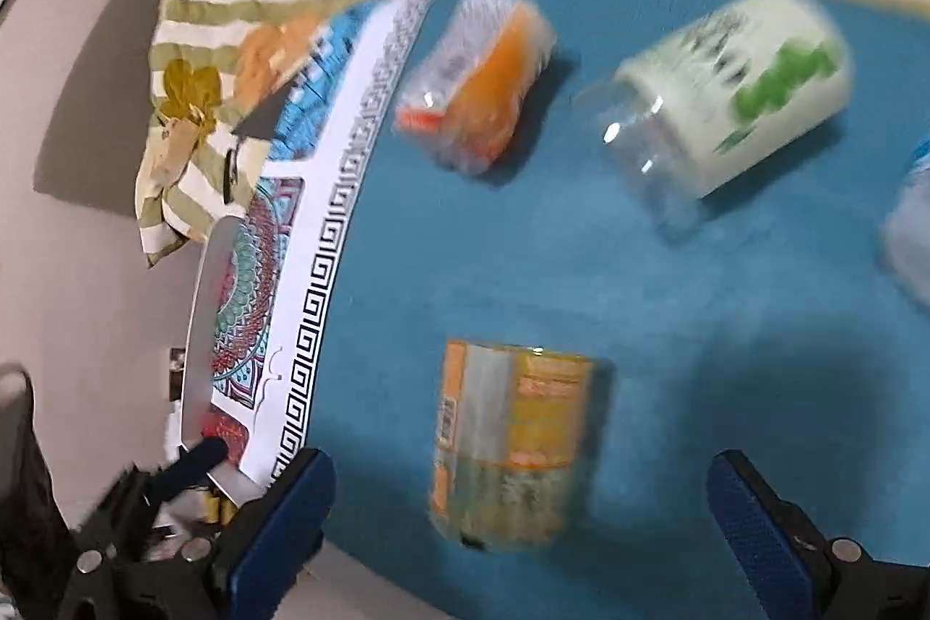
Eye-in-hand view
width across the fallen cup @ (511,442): 0.055 metres
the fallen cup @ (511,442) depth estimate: 0.151 metres
